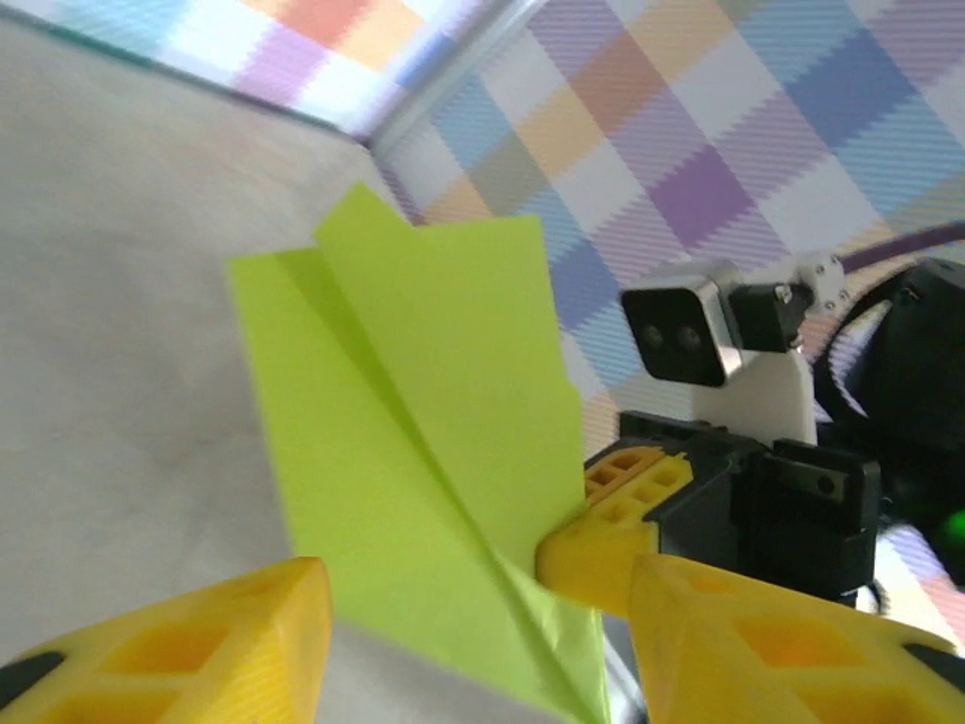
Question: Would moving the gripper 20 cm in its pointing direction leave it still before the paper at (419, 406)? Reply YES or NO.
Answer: NO

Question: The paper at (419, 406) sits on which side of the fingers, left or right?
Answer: Left

